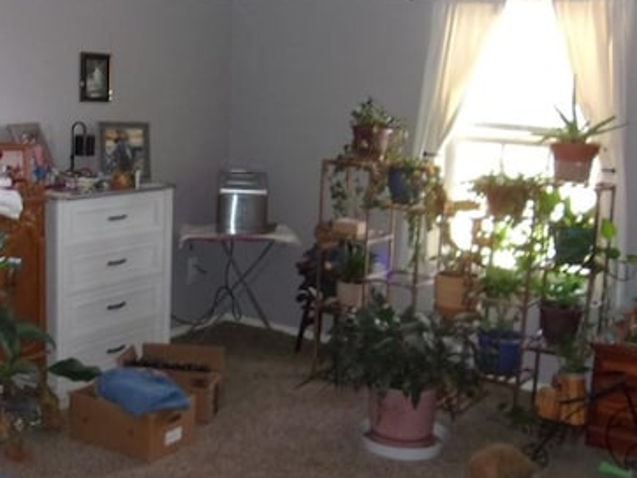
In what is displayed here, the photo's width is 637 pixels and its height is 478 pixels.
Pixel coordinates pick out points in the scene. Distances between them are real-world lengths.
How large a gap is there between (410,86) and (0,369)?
2560 millimetres

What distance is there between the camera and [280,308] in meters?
5.28

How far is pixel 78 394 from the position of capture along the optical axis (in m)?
3.55

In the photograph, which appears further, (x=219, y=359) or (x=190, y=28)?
(x=190, y=28)

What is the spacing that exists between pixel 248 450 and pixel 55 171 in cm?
164

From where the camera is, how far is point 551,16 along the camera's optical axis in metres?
4.25

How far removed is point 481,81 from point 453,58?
20cm

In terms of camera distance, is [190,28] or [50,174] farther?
[190,28]

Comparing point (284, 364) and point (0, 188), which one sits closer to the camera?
point (0, 188)

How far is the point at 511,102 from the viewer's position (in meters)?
4.42

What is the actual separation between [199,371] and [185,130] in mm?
1637

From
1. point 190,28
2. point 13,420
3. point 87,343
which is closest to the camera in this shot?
point 13,420

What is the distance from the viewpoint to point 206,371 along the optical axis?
3.94m

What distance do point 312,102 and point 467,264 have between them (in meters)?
1.43

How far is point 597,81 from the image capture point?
4038 millimetres

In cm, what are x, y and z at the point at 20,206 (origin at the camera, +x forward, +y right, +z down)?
(357, -122, -13)

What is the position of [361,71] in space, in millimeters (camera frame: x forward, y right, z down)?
(4792, 238, -930)

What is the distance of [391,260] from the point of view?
4682 millimetres

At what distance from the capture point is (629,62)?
4.01 metres

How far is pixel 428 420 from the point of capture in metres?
3.57

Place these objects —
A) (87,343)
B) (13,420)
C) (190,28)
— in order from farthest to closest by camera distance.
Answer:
1. (190,28)
2. (87,343)
3. (13,420)

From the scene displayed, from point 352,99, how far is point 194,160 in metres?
1.00

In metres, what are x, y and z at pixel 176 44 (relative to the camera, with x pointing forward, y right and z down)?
(4.84, -0.79, -1.09)
